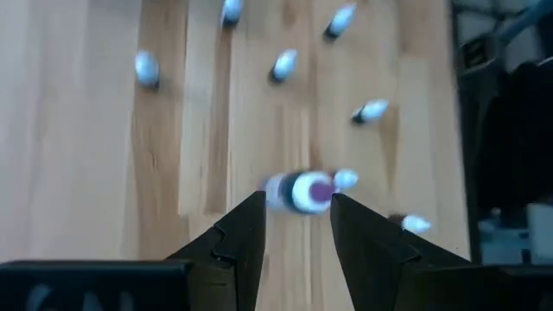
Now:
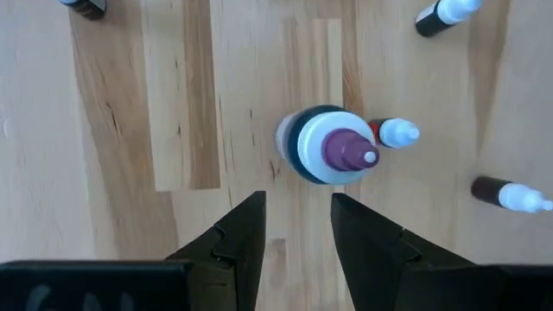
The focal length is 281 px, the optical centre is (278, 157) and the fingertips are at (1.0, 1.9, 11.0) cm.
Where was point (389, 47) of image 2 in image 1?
[336, 131]
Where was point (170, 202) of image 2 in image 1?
[187, 225]
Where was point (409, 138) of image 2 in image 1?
[351, 182]
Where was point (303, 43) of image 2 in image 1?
[286, 124]
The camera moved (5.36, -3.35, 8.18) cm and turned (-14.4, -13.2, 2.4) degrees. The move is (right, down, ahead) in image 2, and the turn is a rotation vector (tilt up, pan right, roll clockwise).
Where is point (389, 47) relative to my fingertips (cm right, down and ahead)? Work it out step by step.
Same point in image 1: (336, 131)
Lens distortion: small, but the parallax is too slight for a reliable depth
Estimated depth ≈ 19.4 cm
Right of the camera = (x - centre x) * depth / focal length = (389 - 278) * 19.4 / 281 = 7.7 cm
Down from the camera = (y - centre y) * depth / focal length = (47 - 157) * 19.4 / 281 = -7.6 cm
From the fingertips = (right, down, depth) - fingertips = (7.7, -7.6, 19.4) - (1.0, 1.9, 11.0) = (6.7, -9.5, 8.4) cm
Between the fingers? no
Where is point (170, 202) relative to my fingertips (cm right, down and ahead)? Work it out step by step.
Same point in image 1: (187, 225)
Lens distortion: small
Corrected for the turn = (187, 225) rotated by (14.4, 13.2, -2.4) degrees = (258, 154)
Parallax in x = 258 - 170 = 88 px
Pixels from centre = 258 - 278 = -20 px
Depth = (focal length * move right - pixels from centre * move ahead) / parallax = (281 * 5.36 - (-20) * 8.18) / 88 = (1506.16 - (-163.6)) / 88 = 1669.76 / 88 = 19.0 cm
Right of the camera = (x - centre x) * depth / focal length = (170 - 278) * 19.0 / 281 = -7.3 cm
Down from the camera = (y - centre y) * depth / focal length = (202 - 157) * 19.0 / 281 = 3.0 cm
From the fingertips = (right, down, depth) - fingertips = (-7.3, 3.0, 19.0) - (1.0, 1.9, 11.0) = (-8.3, 1.1, 8.0) cm
Between the fingers? no
